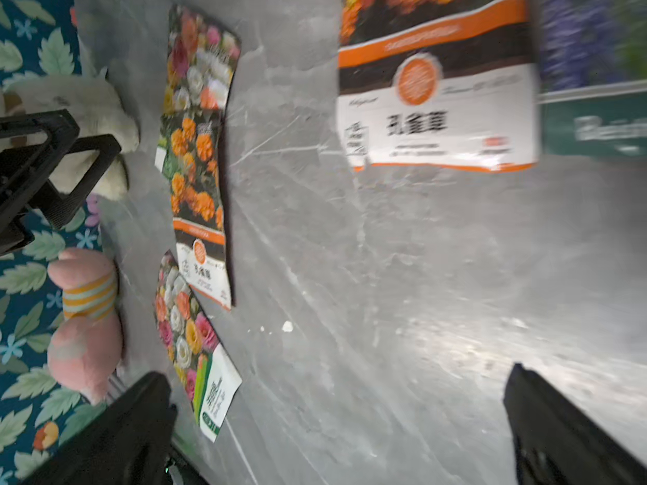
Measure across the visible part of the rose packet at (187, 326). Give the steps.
Physical size ≈ 17.9 cm
Endpoints: (160, 263), (225, 415)
Size in the image = √((225 - 160)² + (415 - 263)²) = 165 px
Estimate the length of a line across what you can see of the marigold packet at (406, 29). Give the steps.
Physical size ≈ 10.3 cm
Endpoints: (341, 30), (528, 29)
Size in the image = √((528 - 341)² + (30 - 29)²) = 187 px
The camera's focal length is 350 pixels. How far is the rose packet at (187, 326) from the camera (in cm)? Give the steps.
Depth = focal length · physical size / size in the image = 350 · 17.9 / 165 = 38.0 cm
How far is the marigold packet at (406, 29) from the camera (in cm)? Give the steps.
Depth = focal length · physical size / size in the image = 350 · 10.3 / 187 = 19.3 cm
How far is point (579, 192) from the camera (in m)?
0.143
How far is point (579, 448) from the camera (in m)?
0.067
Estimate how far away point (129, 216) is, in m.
0.502
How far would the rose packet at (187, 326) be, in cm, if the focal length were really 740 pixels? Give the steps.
Depth = focal length · physical size / size in the image = 740 · 17.9 / 165 = 80.3 cm
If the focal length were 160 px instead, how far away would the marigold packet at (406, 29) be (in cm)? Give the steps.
Depth = focal length · physical size / size in the image = 160 · 10.3 / 187 = 8.8 cm
